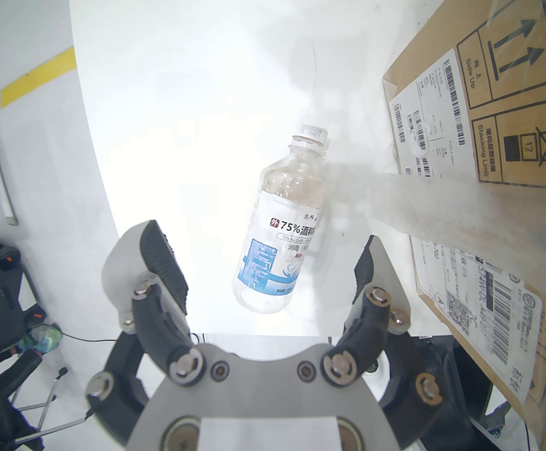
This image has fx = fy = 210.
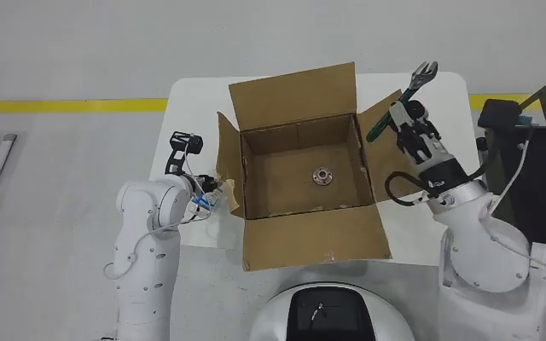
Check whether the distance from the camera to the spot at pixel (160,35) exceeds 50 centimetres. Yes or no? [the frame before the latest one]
no
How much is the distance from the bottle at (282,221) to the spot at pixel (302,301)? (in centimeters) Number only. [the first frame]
13.8
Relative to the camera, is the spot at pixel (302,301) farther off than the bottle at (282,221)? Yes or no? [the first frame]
yes
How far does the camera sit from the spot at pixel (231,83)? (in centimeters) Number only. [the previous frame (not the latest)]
20.6
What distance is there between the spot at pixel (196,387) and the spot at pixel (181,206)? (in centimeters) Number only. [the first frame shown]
22.8
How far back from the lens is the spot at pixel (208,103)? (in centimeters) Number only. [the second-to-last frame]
21.5
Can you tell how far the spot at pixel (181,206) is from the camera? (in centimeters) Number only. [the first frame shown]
25.2
